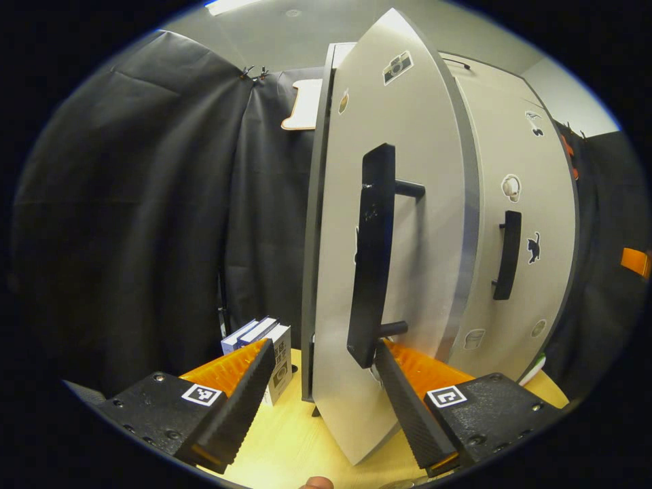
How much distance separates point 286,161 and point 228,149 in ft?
0.758

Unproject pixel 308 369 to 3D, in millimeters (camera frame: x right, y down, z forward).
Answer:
(-35, 277, 360)

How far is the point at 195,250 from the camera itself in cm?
58.7

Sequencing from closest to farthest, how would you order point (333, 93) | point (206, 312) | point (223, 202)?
1. point (333, 93)
2. point (206, 312)
3. point (223, 202)

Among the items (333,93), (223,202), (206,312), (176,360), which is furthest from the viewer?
(223,202)

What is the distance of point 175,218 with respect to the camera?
504 mm

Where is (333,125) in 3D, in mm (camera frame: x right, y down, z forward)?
(11, -213, 296)

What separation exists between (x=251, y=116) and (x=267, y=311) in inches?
36.01

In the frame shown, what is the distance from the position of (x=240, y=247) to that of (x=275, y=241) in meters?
0.133

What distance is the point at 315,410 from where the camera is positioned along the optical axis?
426 mm

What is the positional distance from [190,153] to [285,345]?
0.703 meters

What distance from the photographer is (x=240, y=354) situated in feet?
0.351

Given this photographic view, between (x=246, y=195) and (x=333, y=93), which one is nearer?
(x=333, y=93)

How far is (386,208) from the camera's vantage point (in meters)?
0.103

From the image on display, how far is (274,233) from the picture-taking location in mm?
769

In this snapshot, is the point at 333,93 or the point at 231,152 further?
the point at 231,152

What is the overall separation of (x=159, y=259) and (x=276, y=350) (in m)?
0.409

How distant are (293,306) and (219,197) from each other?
0.527 metres

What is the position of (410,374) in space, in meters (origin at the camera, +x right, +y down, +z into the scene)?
(0.043, 0.075, 0.086)

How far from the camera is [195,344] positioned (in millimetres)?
552

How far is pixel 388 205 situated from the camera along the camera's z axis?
10.3 cm

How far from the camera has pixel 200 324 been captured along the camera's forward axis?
1.924 feet
